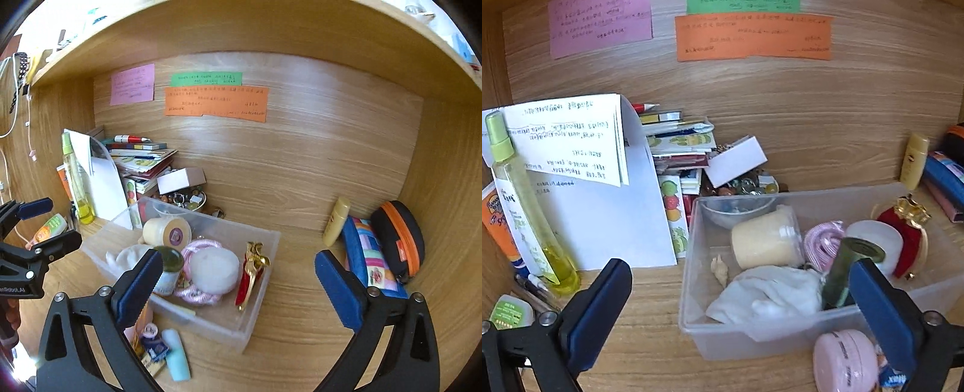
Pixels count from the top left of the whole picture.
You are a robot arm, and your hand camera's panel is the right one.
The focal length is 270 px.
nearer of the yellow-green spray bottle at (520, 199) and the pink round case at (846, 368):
pink round case
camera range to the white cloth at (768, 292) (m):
0.204
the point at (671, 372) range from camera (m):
0.204
